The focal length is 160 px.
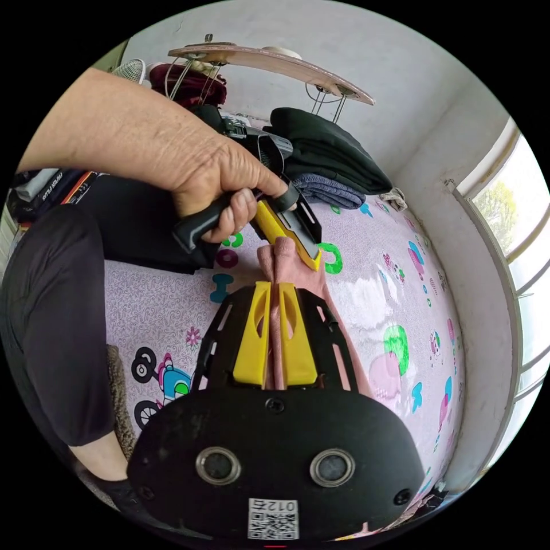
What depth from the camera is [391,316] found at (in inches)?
13.97

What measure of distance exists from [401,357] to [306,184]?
0.499 meters

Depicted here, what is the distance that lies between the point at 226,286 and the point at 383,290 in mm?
400

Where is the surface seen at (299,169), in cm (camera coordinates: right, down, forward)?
(5.5, -24.8, 30.7)

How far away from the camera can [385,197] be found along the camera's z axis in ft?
2.376

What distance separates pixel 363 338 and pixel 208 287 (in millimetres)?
313

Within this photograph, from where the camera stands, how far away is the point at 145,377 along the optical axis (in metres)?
0.152

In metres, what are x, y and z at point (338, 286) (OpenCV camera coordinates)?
(0.138, 0.011, 0.328)

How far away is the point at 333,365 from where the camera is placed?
6.3cm

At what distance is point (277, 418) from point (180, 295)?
0.225 metres

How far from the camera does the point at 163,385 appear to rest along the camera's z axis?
0.157 meters

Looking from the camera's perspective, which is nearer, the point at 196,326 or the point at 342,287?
the point at 196,326

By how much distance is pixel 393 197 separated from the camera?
0.714 meters

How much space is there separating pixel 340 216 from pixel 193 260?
44.1 cm

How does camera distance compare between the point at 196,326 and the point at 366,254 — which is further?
the point at 366,254

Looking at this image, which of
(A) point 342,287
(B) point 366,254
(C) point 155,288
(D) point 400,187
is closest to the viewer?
(C) point 155,288

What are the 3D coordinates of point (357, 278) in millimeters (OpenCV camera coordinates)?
(202, -6, 361)

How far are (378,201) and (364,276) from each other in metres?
0.617

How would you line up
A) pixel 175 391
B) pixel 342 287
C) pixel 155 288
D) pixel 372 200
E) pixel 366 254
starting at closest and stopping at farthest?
pixel 175 391 → pixel 155 288 → pixel 342 287 → pixel 366 254 → pixel 372 200

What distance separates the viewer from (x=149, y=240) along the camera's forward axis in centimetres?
17.5

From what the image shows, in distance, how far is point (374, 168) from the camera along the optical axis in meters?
0.309

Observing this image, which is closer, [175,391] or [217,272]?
[175,391]

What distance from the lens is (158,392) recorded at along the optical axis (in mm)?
151
